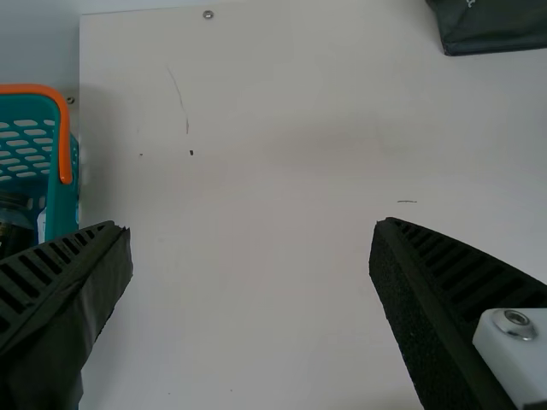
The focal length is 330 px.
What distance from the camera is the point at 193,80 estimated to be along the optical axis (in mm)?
420

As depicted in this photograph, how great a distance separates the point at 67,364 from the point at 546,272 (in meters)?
0.462

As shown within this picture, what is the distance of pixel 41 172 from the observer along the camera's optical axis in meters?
0.487

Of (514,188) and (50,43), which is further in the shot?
(50,43)

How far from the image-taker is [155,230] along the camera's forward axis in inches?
14.20

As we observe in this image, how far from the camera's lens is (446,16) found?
0.434 m

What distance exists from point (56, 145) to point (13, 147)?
17.8 centimetres

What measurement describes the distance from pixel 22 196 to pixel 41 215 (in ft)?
0.184

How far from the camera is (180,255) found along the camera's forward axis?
0.354 metres

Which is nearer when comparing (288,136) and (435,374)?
(435,374)

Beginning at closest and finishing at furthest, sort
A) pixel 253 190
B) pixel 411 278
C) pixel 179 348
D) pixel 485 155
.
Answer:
pixel 411 278, pixel 179 348, pixel 253 190, pixel 485 155

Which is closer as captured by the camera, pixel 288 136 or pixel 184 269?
pixel 184 269

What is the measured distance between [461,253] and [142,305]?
321 millimetres

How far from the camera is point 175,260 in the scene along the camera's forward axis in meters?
0.352

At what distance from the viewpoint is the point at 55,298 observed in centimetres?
7.6

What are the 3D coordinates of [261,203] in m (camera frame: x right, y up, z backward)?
(-0.014, -0.005, -0.376)

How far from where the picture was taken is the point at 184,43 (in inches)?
17.17

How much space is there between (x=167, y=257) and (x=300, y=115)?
0.752 ft

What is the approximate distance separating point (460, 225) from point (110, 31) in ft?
1.643

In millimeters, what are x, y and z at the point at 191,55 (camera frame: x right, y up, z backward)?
(-107, 188, -431)

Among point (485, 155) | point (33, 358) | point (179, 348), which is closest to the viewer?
point (33, 358)

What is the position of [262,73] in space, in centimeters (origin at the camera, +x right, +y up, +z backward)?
(-1.4, 16.4, -43.0)

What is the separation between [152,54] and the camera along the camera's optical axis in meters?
0.428
